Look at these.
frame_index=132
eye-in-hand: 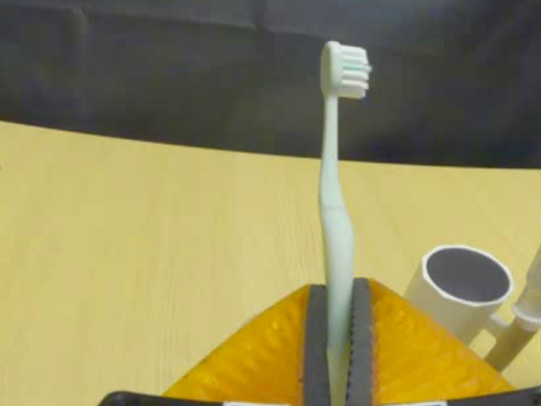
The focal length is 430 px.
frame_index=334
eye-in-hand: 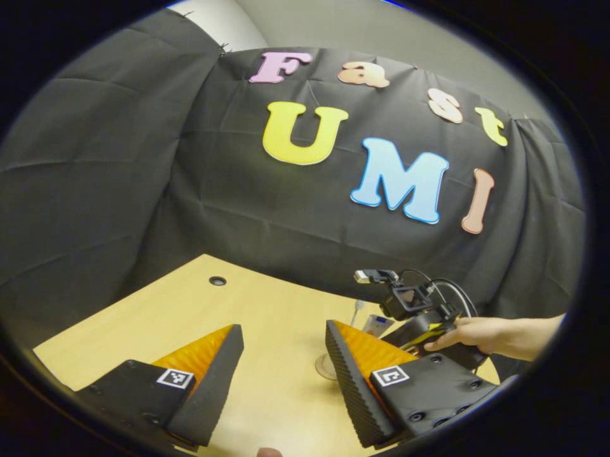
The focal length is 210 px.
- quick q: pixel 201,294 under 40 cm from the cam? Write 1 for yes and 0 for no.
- 0
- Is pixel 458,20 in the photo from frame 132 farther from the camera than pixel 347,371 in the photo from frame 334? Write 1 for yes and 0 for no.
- 1
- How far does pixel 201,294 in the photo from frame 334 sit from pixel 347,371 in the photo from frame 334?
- ~61.1 cm.
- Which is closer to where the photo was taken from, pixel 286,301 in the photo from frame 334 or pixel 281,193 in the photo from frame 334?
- Pixel 286,301 in the photo from frame 334.
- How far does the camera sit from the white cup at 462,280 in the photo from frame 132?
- ~34.9 cm.
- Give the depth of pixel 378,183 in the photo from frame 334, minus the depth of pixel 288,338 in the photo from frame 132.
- 72.2 cm.
